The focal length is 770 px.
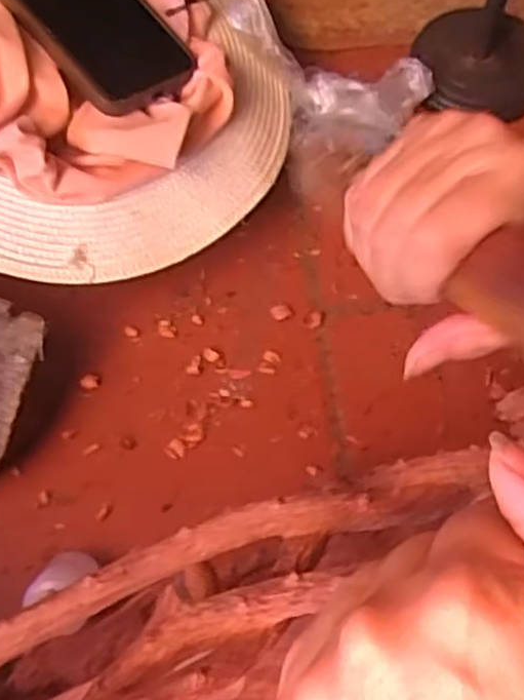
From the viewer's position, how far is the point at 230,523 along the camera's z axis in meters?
0.245

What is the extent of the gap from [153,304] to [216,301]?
4.5 cm

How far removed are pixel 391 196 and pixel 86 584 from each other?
0.562ft

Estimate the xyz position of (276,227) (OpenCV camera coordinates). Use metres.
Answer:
(0.011, -0.090, 0.582)

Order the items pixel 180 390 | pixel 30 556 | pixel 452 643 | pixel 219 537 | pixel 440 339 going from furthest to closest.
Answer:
1. pixel 180 390
2. pixel 30 556
3. pixel 440 339
4. pixel 219 537
5. pixel 452 643

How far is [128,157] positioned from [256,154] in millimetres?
92

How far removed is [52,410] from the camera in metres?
0.510

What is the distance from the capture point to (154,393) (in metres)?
0.522

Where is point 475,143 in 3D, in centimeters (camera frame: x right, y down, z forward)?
(7.3, -7.0, 27.0)

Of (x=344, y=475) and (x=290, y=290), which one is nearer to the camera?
(x=344, y=475)

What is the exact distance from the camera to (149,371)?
0.530 meters

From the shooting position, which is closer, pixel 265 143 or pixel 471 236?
pixel 471 236

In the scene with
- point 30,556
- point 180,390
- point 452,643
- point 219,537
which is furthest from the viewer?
point 180,390

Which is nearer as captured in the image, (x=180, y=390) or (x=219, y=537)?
(x=219, y=537)

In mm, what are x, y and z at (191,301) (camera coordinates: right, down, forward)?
(-51, -34, 554)

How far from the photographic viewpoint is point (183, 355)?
53.2 cm

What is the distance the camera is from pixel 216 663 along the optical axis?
0.196m

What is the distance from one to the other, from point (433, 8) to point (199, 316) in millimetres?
344

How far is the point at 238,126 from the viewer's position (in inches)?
20.61

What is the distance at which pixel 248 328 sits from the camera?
1.789 ft

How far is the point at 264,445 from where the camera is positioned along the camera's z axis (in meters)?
0.507

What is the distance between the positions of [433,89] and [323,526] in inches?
17.68

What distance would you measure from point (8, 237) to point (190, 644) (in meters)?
0.340
